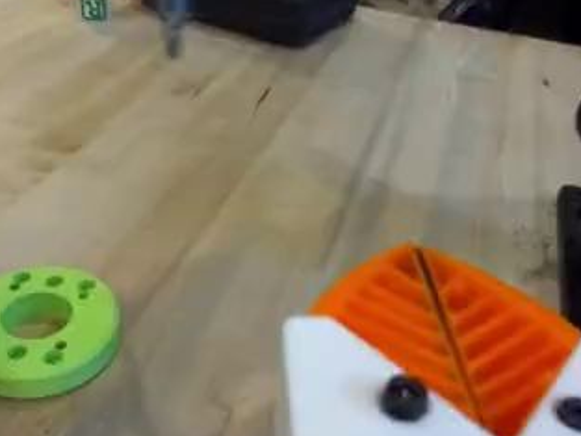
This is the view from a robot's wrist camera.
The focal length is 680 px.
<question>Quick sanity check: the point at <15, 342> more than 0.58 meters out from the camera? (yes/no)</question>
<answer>no</answer>
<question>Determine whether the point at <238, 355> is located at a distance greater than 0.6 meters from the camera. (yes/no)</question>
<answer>no</answer>
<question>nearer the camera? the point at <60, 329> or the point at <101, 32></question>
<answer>It's the point at <60, 329>.</answer>
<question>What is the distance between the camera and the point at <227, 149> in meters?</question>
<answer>The point at <227, 149> sits about 0.577 meters away.</answer>
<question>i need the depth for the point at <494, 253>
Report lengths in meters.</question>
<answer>It's roughly 0.494 meters from the lens.</answer>
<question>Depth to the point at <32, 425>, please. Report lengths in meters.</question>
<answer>Maybe 0.327 meters.</answer>
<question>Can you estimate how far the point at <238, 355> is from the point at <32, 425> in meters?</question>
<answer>Best guess: 0.115 meters.</answer>
